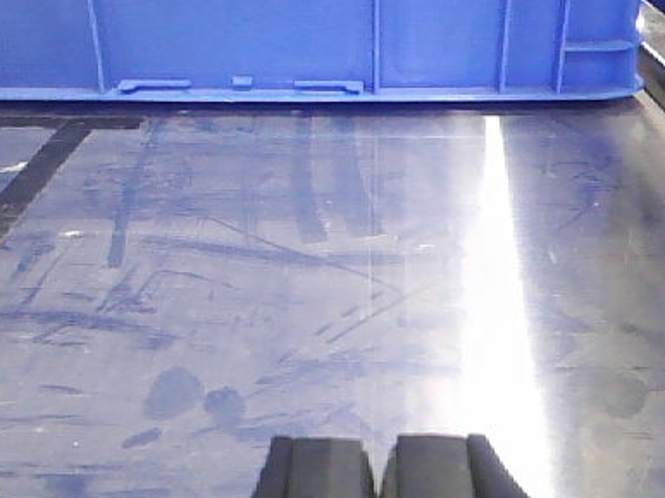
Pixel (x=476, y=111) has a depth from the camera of 0.449 m.
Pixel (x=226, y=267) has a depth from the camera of 0.312 m.
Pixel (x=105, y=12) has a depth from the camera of 0.441 m.
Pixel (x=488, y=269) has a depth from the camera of 0.307 m.
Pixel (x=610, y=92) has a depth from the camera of 0.446 m.
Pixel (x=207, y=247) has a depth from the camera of 0.324 m.
